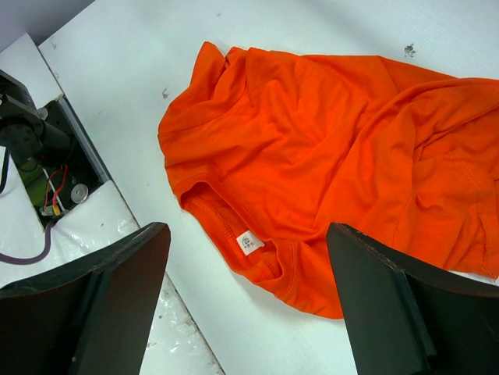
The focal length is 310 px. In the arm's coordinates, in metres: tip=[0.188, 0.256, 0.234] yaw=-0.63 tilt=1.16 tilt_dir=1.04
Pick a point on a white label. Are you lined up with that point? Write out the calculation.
White label: pixel (248, 241)
Where the gripper would land if lowered straight down: (288, 256)
Gap right in the image ≈ -0.054 m
Gap up in the image ≈ 0.023 m
Image right, in the arm's axes = (cos(yaw), sin(yaw)) = (cos(-0.63), sin(-0.63)) = (0.808, -0.589)
Image up, in the arm's axes = (-sin(yaw), cos(yaw)) = (0.589, 0.808)
Move = gap right * image right + gap up * image up = -0.054 * (0.808, -0.589) + 0.023 * (0.589, 0.808) = (-0.030, 0.050) m
Target = tip + move = (0.188, 0.256) + (-0.030, 0.050) = (0.158, 0.306) m
Distance to move = sqrt((-0.030)^2 + 0.050^2) = 0.058 m
Lined up (within 0.02 m)? 0.058 >= 0.02, so no
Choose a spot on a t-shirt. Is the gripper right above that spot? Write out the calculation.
T-shirt: pixel (284, 144)
Where the gripper would land if lowered straight down: (288, 256)
Gap right in the image ≈ -0.001 m
Gap up in the image ≈ 0.141 m
Image right, in the arm's axes = (cos(yaw), sin(yaw)) = (cos(-0.63), sin(-0.63)) = (0.808, -0.589)
Image up, in the arm's axes = (-sin(yaw), cos(yaw)) = (0.589, 0.808)
Move = gap right * image right + gap up * image up = -0.001 * (0.808, -0.589) + 0.141 * (0.589, 0.808) = (0.082, 0.115) m
Target = tip + move = (0.188, 0.256) + (0.082, 0.115) = (0.270, 0.371) m
Distance to move = sqrt(0.082^2 + 0.115^2) = 0.141 m
Lined up (within 0.02 m)? 0.141 >= 0.02, so no
